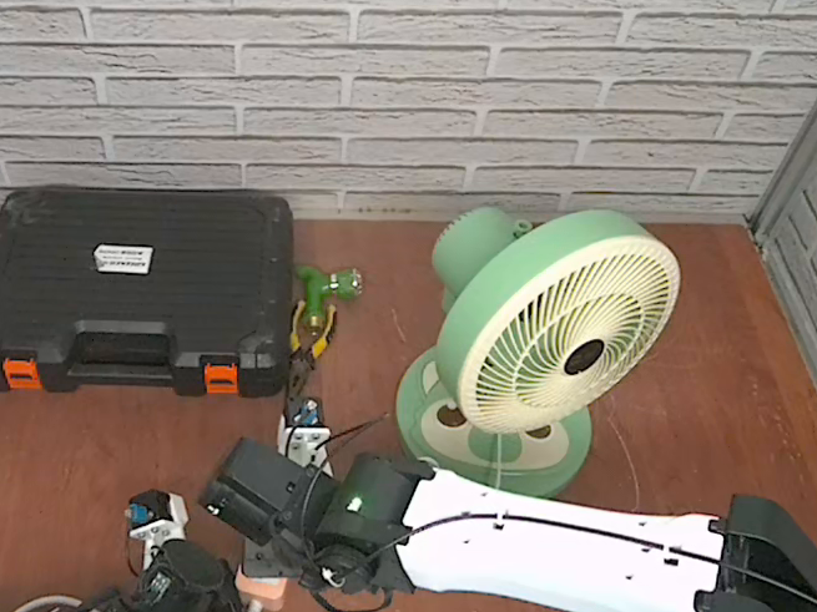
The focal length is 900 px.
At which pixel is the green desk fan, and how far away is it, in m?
(539, 329), 0.769 m
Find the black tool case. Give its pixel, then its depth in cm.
(147, 289), 105.9 cm
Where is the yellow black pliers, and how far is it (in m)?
(303, 355), 1.071 m
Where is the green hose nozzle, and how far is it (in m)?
(344, 286), 1.117 m
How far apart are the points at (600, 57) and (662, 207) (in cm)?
28.9
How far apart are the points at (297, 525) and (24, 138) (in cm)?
75.1
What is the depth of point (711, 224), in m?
1.241
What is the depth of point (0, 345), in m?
0.998
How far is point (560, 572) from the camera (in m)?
0.503
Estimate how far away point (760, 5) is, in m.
1.022
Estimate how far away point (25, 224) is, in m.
1.116
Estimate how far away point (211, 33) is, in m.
1.049
